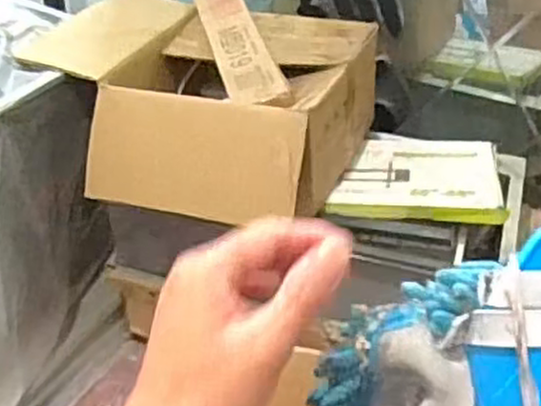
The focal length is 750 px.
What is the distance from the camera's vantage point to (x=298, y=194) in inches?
45.28

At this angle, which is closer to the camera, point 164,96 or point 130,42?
point 164,96

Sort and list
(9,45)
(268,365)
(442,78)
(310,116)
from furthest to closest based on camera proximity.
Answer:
(442,78) → (9,45) → (310,116) → (268,365)

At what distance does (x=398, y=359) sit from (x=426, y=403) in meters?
0.022

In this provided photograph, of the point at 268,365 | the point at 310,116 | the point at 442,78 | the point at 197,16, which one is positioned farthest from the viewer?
the point at 442,78

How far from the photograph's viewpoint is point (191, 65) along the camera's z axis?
145.8 cm

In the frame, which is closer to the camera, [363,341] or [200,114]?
[363,341]

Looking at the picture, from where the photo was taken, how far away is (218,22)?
4.570 feet

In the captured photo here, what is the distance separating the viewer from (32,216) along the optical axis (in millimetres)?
1295

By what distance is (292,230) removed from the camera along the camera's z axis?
0.330 meters

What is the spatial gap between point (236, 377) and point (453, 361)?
8.9 cm

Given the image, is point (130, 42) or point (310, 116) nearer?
point (310, 116)

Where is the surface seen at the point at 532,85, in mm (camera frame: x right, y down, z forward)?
(595, -266, 1676)

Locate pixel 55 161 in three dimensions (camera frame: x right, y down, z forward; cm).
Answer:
(-37.1, -7.2, 130.2)

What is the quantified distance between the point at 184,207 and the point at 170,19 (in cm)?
43.1

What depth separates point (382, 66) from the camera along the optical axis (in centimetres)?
159.1

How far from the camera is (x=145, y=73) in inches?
54.48

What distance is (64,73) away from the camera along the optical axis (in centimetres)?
124.4

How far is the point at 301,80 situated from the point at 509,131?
1.894 feet

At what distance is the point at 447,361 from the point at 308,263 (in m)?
0.068

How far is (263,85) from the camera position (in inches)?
48.31

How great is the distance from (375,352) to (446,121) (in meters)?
1.425

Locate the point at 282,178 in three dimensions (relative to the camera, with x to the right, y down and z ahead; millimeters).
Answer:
(19, -38, 1117)
